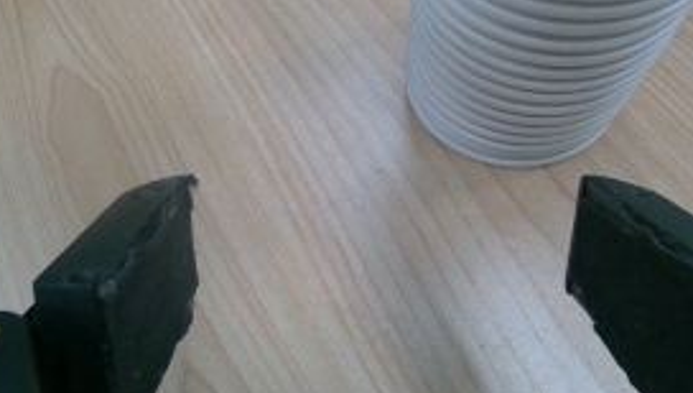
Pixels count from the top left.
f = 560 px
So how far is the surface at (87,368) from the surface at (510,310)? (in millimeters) approx. 124 mm
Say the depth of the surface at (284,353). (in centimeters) approx. 16.1 cm
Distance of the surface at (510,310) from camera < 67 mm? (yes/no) no
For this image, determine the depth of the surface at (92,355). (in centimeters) approx. 6.6 cm
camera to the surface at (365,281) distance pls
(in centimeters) approx. 16.7 cm
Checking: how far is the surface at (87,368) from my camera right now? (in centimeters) approx. 6.7 cm
